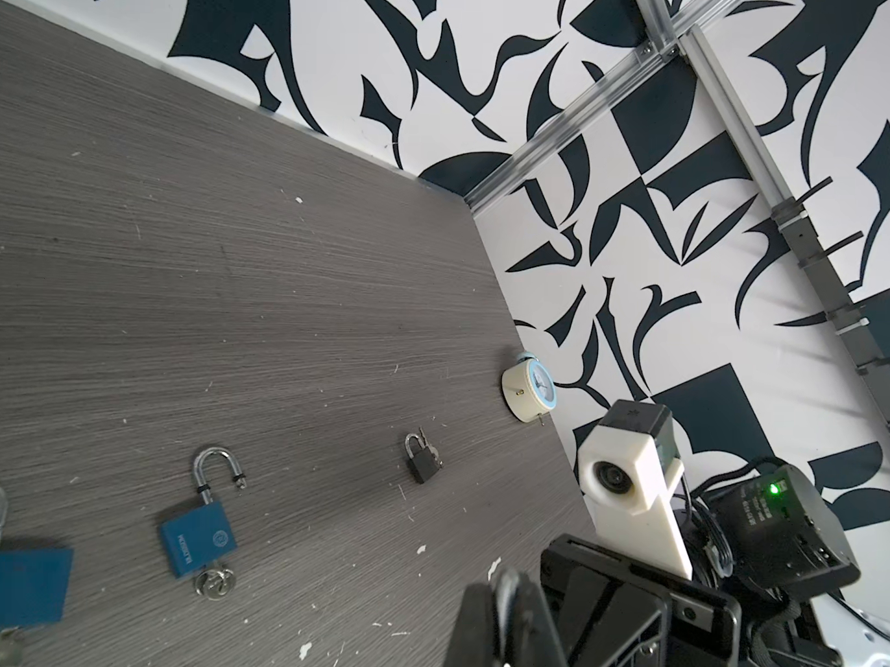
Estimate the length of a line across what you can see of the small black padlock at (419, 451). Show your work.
True size: about 5.2 cm
Edge pixels: (410, 433), (432, 476)
Size in the image = sqrt((432 - 410)^2 + (476 - 433)^2) = 48 px
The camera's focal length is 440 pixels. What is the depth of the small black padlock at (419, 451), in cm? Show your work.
Depth = focal length * true size / size in the image = 440 * 5.2 / 48 = 47.7 cm
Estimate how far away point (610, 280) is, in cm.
77.9
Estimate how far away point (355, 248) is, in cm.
54.5
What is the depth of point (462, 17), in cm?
55.7
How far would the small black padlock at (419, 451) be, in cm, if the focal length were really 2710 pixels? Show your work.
Depth = focal length * true size / size in the image = 2710 * 5.2 / 48 = 293.6 cm
